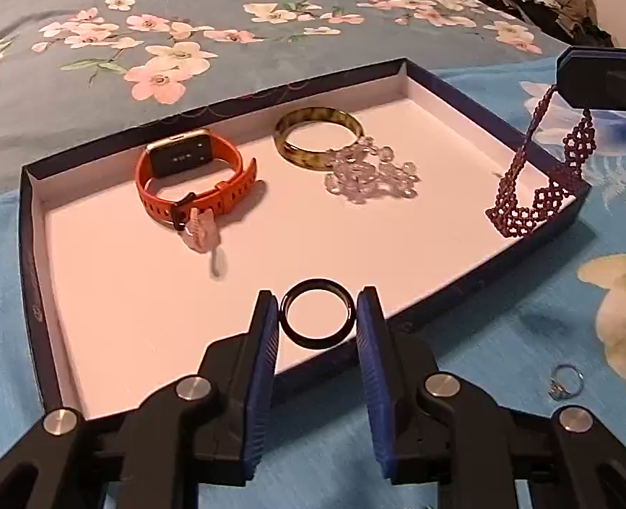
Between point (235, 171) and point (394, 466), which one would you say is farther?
point (235, 171)

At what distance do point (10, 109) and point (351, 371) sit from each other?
468mm

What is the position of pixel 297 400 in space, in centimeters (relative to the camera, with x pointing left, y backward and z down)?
(0.6, -18.0, 6.2)

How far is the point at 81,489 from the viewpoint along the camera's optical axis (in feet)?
0.201

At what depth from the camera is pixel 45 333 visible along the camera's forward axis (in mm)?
168

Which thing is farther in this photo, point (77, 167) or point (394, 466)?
point (77, 167)

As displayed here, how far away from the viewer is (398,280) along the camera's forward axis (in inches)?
8.76

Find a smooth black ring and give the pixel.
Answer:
[317,314]

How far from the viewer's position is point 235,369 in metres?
0.090

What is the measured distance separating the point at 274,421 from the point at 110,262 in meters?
0.122

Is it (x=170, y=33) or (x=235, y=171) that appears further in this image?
(x=170, y=33)

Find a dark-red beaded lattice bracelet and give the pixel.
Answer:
(541, 186)

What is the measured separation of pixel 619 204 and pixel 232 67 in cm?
44.3

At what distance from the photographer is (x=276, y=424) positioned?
0.173m

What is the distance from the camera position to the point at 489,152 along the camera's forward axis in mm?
291

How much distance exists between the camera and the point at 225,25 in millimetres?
685

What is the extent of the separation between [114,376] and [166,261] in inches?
2.74

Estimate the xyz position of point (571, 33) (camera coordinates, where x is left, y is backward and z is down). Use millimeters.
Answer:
(-936, -1250, -754)

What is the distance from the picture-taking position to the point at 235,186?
9.54 inches
